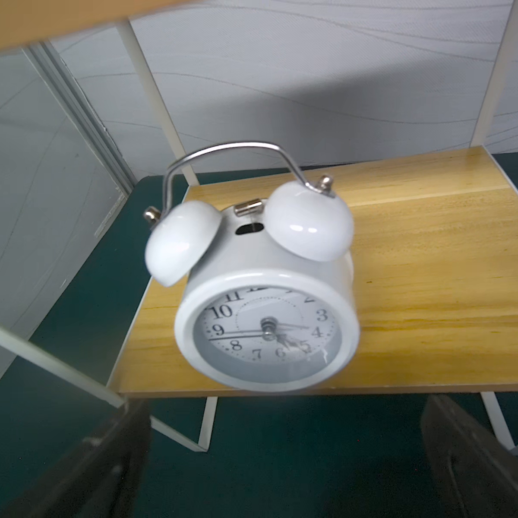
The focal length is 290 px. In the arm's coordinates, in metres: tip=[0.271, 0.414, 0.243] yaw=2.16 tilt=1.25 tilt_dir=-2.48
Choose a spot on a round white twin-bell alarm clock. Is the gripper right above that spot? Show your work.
Round white twin-bell alarm clock: at (265, 320)
Going straight down, the gripper lands at: (314, 468)
Error right in the image ≈ -0.012 m
Error up in the image ≈ 0.040 m
Image right, in the arm's axes = (cos(yaw), sin(yaw)) = (cos(2.16), sin(2.16)) = (-0.556, 0.831)
Image up, in the arm's axes = (-sin(yaw), cos(yaw)) = (-0.831, -0.556)
Move = error right × image right + error up × image up = -0.012 × (-0.556, 0.831) + 0.040 × (-0.831, -0.556) = (-0.027, -0.032) m
Target = tip + move = (0.271, 0.414) + (-0.027, -0.032) = (0.244, 0.382) m
Length of the move = √((-0.027)² + (-0.032)²) = 0.042 m
Lined up (within 0.02 m)? 0.042 ≥ 0.02, so no
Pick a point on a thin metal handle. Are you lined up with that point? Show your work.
Thin metal handle: at (322, 187)
Going straight down, the gripper lands at: (314, 468)
Error right in the image ≈ 0.020 m
Error up in the image ≈ 0.062 m
Image right, in the arm's axes = (cos(yaw), sin(yaw)) = (cos(2.16), sin(2.16)) = (-0.556, 0.831)
Image up, in the arm's axes = (-sin(yaw), cos(yaw)) = (-0.831, -0.556)
Move = error right × image right + error up × image up = 0.020 × (-0.556, 0.831) + 0.062 × (-0.831, -0.556) = (-0.063, -0.018) m
Target = tip + move = (0.271, 0.414) + (-0.063, -0.018) = (0.208, 0.396) m
Length of the move = √((-0.063)² + (-0.018)²) = 0.066 m
Lined up (within 0.02 m)? 0.066 ≥ 0.02, so no
